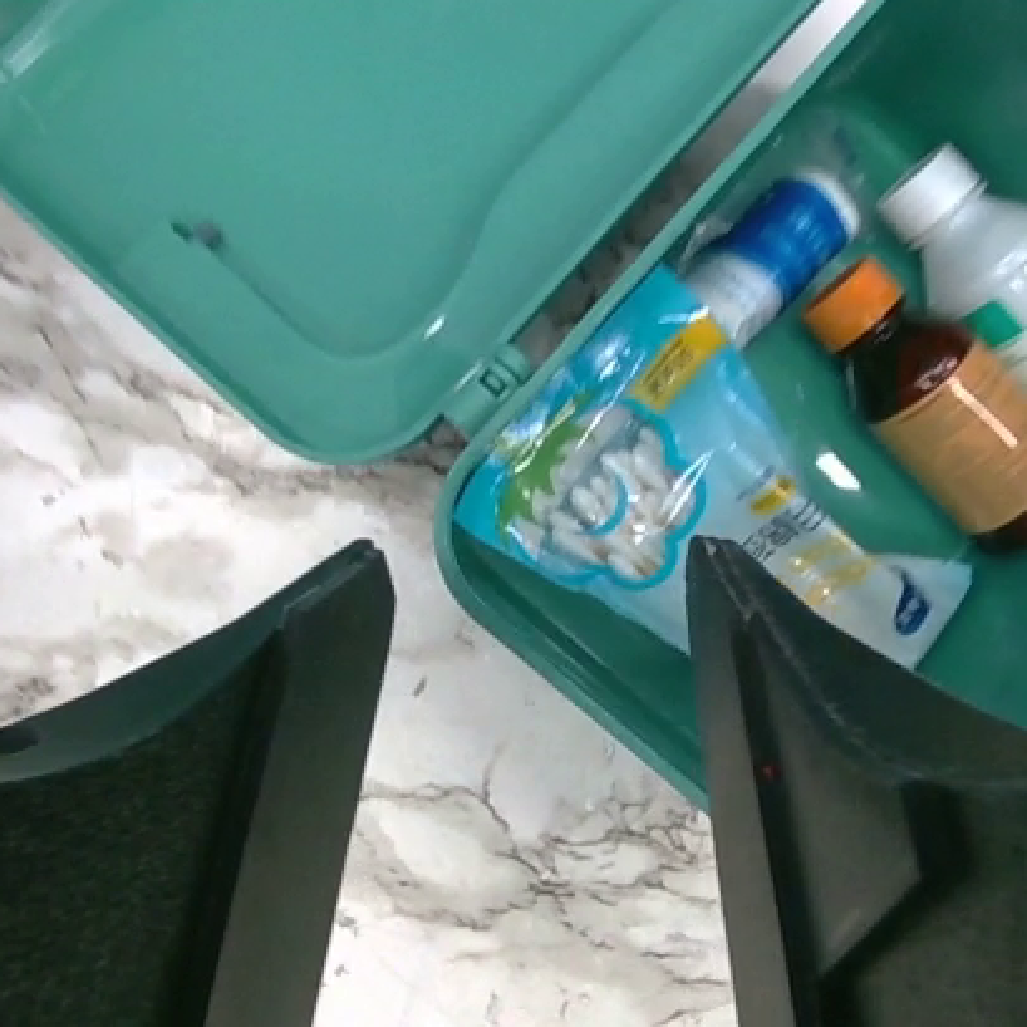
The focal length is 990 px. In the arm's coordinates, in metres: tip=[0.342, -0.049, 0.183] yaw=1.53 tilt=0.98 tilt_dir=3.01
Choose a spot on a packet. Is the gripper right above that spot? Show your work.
Packet: at (651, 448)
Spot straight below the gripper: (493, 549)
Gap right in the picture ≈ 0.045 m
Gap up in the picture ≈ 0.028 m
Picture right, in the arm's axes = (cos(yaw), sin(yaw)) = (cos(1.53), sin(1.53)) = (0.041, 0.999)
Picture up, in the arm's axes = (-sin(yaw), cos(yaw)) = (-0.999, 0.041)
Move = gap right × picture right + gap up × picture up = 0.045 × (0.041, 0.999) + 0.028 × (-0.999, 0.041) = (-0.026, 0.046) m
New position = tip + move = (0.342, -0.049) + (-0.026, 0.046) = (0.316, -0.003) m
Distance to move = √((-0.026)² + 0.046²) = 0.053 m
Lined up (within 0.02 m)? 0.053 ≥ 0.02, so no
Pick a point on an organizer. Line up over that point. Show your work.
Organizer: at (332, 84)
Spot straight below the gripper: (493, 549)
Gap right in the picture ≈ -0.042 m
Gap up in the picture ≈ 0.113 m
Picture right, in the arm's axes = (cos(yaw), sin(yaw)) = (cos(1.53), sin(1.53)) = (0.041, 0.999)
Picture up, in the arm's axes = (-sin(yaw), cos(yaw)) = (-0.999, 0.041)
Move = gap right × picture right + gap up × picture up = -0.042 × (0.041, 0.999) + 0.113 × (-0.999, 0.041) = (-0.115, -0.037) m
New position = tip + move = (0.342, -0.049) + (-0.115, -0.037) = (0.227, -0.086) m
Distance to move = √((-0.115)² + (-0.037)²) = 0.121 m
Already lined up (within 0.02 m)? 0.121 ≥ 0.02, so no
